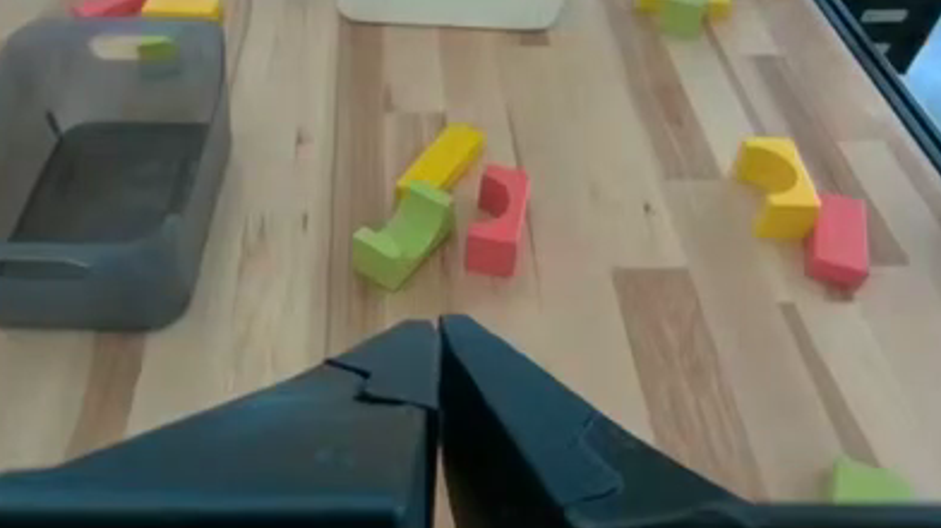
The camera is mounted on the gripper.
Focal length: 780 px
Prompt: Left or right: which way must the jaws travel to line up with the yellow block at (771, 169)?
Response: right

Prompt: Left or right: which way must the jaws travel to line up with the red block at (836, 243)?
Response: right

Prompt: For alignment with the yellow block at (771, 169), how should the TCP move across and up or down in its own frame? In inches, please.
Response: right by 9.6 inches, then down by 3.2 inches

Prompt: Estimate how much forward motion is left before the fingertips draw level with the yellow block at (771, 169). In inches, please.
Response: roughly 14.4 inches

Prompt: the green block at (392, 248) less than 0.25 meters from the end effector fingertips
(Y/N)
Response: N

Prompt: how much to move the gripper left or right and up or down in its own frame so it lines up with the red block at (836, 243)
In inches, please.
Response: right by 10.3 inches, then down by 4.3 inches

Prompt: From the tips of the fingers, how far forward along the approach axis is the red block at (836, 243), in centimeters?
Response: roughly 31.3 centimeters

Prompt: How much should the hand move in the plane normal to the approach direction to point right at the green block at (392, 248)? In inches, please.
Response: right by 0.2 inches, then down by 4.3 inches

